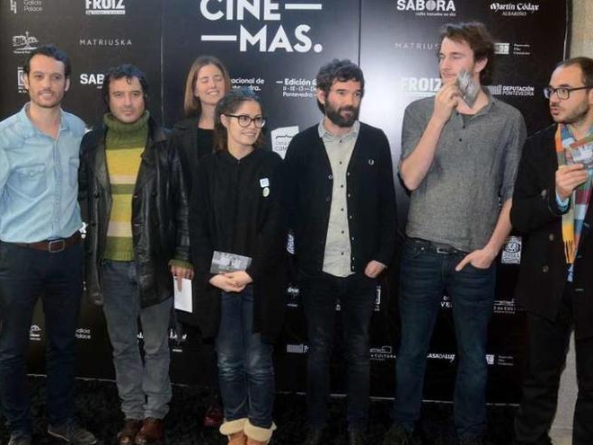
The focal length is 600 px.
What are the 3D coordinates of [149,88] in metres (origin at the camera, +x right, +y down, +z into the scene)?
(-0.90, -0.82, 3.67)

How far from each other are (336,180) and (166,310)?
108 centimetres

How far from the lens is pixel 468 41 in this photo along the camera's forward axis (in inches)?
110

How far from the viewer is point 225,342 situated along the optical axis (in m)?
2.80

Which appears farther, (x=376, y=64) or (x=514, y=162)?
(x=376, y=64)

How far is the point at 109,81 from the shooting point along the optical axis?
2.85m

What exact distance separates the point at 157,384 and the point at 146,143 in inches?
48.3

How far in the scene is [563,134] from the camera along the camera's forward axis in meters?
2.55

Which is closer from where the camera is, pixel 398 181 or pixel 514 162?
pixel 514 162

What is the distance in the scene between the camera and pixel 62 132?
2.91 metres

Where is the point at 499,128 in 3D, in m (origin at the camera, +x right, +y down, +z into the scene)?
(0.93, -0.44, 2.80)

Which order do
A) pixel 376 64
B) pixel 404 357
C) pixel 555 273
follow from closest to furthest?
pixel 555 273
pixel 404 357
pixel 376 64

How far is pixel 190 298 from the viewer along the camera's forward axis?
2.86 metres

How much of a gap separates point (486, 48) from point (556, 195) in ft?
2.67

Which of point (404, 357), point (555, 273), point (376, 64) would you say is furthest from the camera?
point (376, 64)

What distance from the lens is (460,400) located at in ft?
9.76

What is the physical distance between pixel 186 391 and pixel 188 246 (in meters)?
1.33

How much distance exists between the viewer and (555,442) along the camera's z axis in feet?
10.7

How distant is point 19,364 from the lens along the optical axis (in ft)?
9.48

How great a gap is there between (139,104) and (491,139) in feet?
5.43

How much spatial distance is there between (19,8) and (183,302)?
7.26 ft

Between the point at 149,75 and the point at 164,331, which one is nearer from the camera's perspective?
the point at 164,331

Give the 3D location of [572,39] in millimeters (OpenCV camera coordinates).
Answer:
(1538, -1021, 3395)
